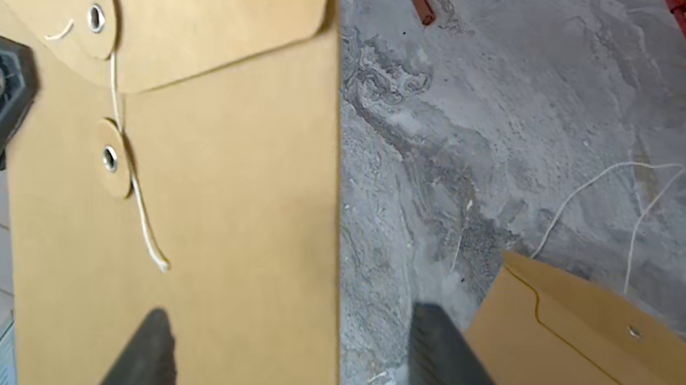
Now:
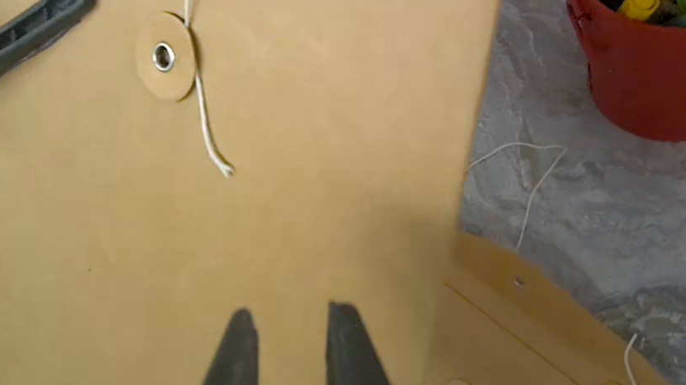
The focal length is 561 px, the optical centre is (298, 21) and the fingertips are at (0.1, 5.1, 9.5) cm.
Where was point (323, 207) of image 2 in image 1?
[233, 304]
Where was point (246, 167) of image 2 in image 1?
[176, 262]
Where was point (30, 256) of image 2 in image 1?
[54, 327]
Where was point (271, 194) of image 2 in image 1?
[196, 288]
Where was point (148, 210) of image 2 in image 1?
[121, 295]
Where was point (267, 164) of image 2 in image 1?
[190, 261]
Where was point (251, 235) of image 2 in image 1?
[189, 325]
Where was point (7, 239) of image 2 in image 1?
[39, 310]
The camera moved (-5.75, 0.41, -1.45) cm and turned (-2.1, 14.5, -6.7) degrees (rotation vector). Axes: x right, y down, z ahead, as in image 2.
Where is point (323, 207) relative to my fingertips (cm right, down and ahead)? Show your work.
Same point in image 1: (233, 304)
Lens distortion: small
Without the rotation = (233, 304) rotated by (2.1, -14.5, 6.7) degrees = (50, 279)
Disparity in x = 50 - 323 = -273 px
Pixels from centre = 50 - 298 = -248 px
Depth = (focal length · move right - pixels from centre · move ahead) / disparity = (561 · (-5.75) - (-248) · (-1.45)) / (-273) = (-3225.75 - 359.6) / (-273) = -3585.35 / (-273) = 13.1 cm
Right of the camera ≈ 0.6 cm
Down from the camera ≈ 4.1 cm
Offset = (right, down, depth) - fingertips = (0.6, 4.1, 13.1) - (0.1, 5.1, 9.5) = (0.5, -1.0, 3.6) cm
Between the fingers? no
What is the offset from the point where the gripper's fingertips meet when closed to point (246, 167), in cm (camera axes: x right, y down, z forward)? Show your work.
Same point in image 1: (176, 262)
Lens distortion: small
Without the rotation = (176, 262) rotated by (2.1, -14.5, 6.7) degrees = (-11, 235)
Disparity in x = -11 - 246 = -257 px
Pixels from centre = -11 - 298 = -309 px
Depth = (focal length · move right - pixels from centre · move ahead) / disparity = (561 · (-5.75) - (-309) · (-1.45)) / (-257) = (-3225.75 - 448.05) / (-257) = -3673.8 / (-257) = 14.3 cm
Right of the camera ≈ -1.3 cm
Down from the camera ≈ 3.5 cm
Offset = (right, down, depth) - fingertips = (-1.3, 3.5, 14.3) - (0.1, 5.1, 9.5) = (-1.4, -1.6, 4.8) cm
Between the fingers? no
